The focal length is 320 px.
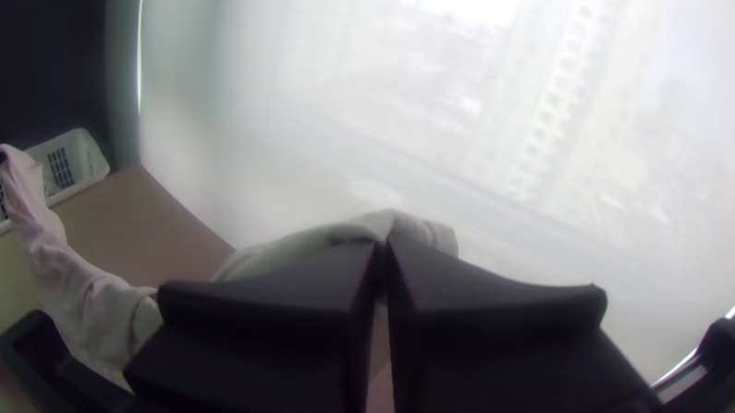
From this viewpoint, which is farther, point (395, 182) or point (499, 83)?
point (395, 182)

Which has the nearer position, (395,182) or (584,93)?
(584,93)

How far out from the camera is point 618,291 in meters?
0.49

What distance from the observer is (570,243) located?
20.18 inches

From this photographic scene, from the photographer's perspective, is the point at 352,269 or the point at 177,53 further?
the point at 177,53

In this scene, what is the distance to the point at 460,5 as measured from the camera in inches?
16.02

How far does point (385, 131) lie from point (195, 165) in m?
0.63

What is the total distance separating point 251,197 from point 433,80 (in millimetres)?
564

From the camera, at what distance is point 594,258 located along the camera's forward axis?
0.49 m

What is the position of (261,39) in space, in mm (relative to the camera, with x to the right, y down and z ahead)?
(-234, -350, 583)

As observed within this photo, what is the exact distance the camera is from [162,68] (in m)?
0.75

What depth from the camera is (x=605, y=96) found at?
370 millimetres

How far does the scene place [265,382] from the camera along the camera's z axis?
0.04 meters

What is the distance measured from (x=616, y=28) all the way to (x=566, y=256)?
426 millimetres

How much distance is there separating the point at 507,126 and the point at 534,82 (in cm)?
9.1

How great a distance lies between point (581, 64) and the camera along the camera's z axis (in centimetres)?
36.8

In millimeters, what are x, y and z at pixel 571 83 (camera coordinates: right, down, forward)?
(322, -183, 393)

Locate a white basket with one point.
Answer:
(84, 152)
